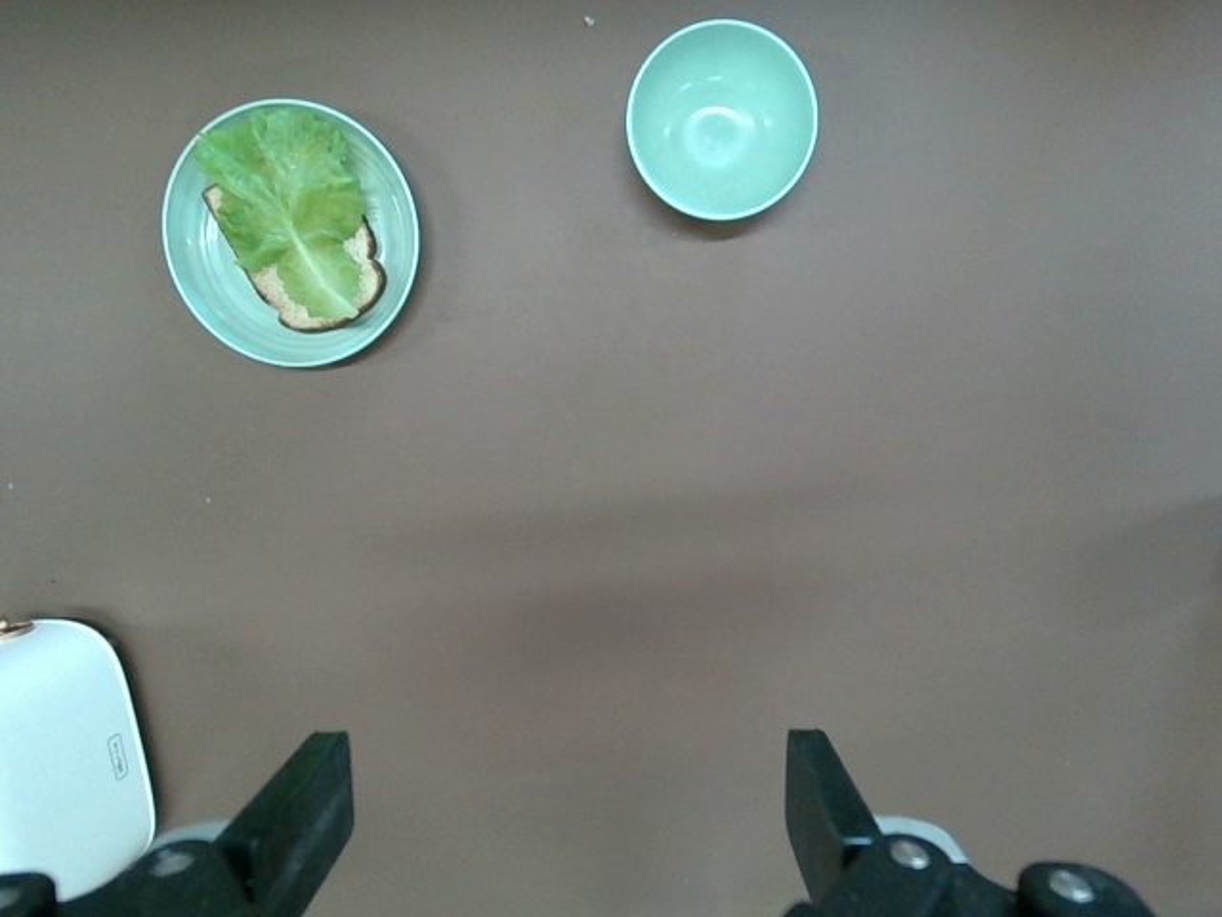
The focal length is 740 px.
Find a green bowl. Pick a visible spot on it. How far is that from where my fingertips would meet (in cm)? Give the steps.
Where the fingertips would meet: pixel (570, 746), depth ≈ 16.4 cm
Green bowl: pixel (722, 106), depth ≈ 55.1 cm
Ahead = object depth − fingertip depth = 55.1 − 16.4 = 38.7 cm
Right of the fingertips ≈ 8.9 cm
Down from the fingertips ≈ -33.2 cm
Straight-line distance = √(ahead² + right² + down²) = √(38.7² + 8.9² + (-33.2)²) = 51.8 cm
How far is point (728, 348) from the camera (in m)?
0.594
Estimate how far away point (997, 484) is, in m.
0.607
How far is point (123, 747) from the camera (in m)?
0.621
